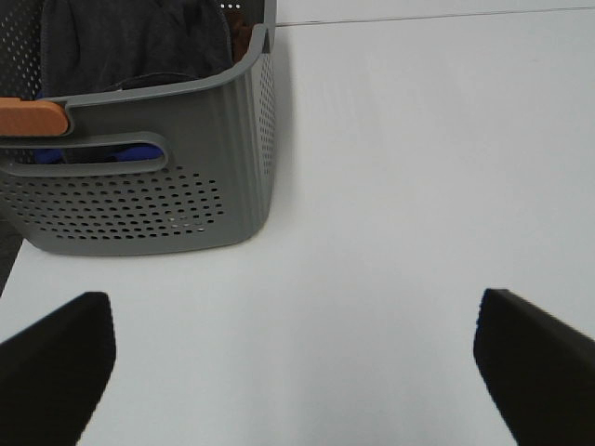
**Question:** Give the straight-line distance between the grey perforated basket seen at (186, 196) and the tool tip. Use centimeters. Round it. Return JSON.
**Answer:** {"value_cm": 27}

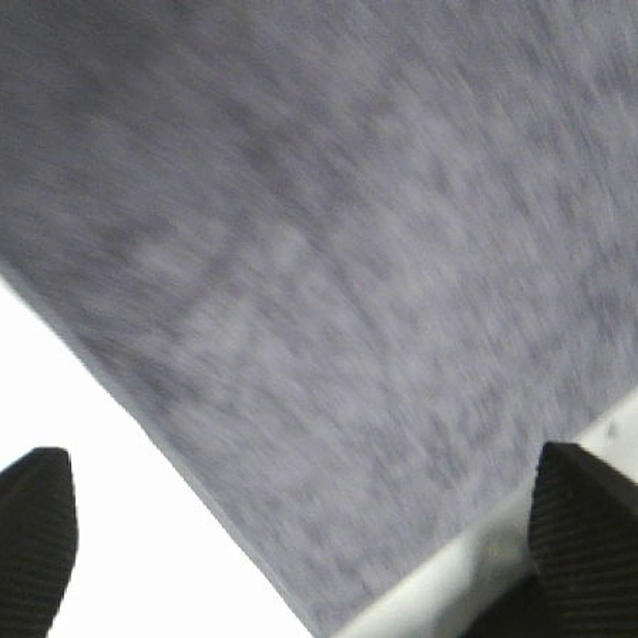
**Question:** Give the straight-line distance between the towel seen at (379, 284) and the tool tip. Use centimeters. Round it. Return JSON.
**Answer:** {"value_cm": 17}

